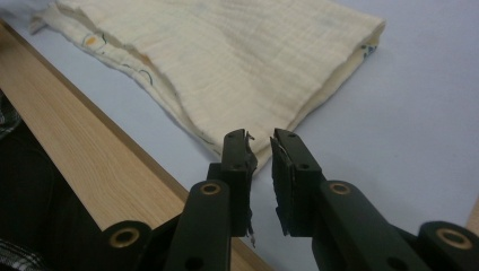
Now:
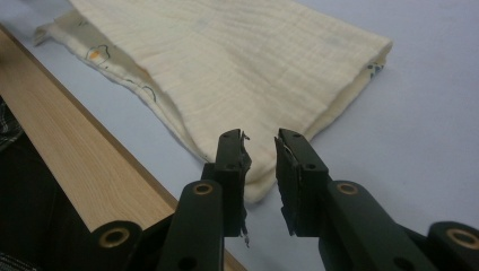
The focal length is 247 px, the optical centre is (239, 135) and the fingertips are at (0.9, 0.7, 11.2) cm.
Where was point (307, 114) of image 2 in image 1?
[302, 92]
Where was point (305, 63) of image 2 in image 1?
[300, 43]
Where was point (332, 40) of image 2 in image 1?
[326, 20]
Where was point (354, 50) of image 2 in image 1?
[347, 30]
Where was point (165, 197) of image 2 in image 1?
[162, 177]
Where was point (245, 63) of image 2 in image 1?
[241, 45]
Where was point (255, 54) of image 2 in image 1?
[251, 35]
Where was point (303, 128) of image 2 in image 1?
[298, 106]
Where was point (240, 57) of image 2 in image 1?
[236, 39]
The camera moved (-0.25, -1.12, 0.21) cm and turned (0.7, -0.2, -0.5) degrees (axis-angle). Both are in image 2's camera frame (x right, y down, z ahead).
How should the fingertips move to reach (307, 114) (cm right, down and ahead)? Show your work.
Match in image 1: (302, 92)
Lens distortion: small
Without the rotation = (302, 92) rotated by (-0.7, 0.2, 0.5) degrees = (303, 96)
Parallax in y = 96 - 114 = -18 px
Pixels from centre = 96 - 135 = -39 px
Depth = (focal length * move down - pixels from centre * move ahead) / parallax = (247 * (-1.12) - (-39) * 0.21) / (-18) = (-276.64 - (-8.19)) / (-18) = -268.45 / (-18) = 14.9 cm
Right of the camera = (x - centre x) * depth / focal length = (307 - 239) * 14.9 / 247 = 4.1 cm
Down from the camera = (y - centre y) * depth / focal length = (114 - 135) * 14.9 / 247 = -1.3 cm
Offset = (right, down, depth) - fingertips = (4.1, -1.3, 14.9) - (0.9, 0.7, 11.2) = (3.2, -2.0, 3.7) cm
Would the fingertips close on that exact spot? no
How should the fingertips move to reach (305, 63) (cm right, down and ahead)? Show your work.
Match in image 1: (300, 43)
Lens distortion: small
Without the rotation = (300, 43) rotated by (-0.7, 0.2, 0.5) degrees = (301, 47)
Parallax in y = 47 - 63 = -16 px
Pixels from centre = 47 - 135 = -88 px
Depth = (focal length * move down - pixels from centre * move ahead) / parallax = (247 * (-1.12) - (-88) * 0.21) / (-16) = (-276.64 - (-18.48)) / (-16) = -258.16 / (-16) = 16.1 cm
Right of the camera = (x - centre x) * depth / focal length = (305 - 239) * 16.1 / 247 = 4.3 cm
Down from the camera = (y - centre y) * depth / focal length = (63 - 135) * 16.1 / 247 = -4.7 cm
Offset = (right, down, depth) - fingertips = (4.3, -4.7, 16.1) - (0.9, 0.7, 11.2) = (3.4, -5.4, 4.9) cm
Would the fingertips close on that exact spot? no
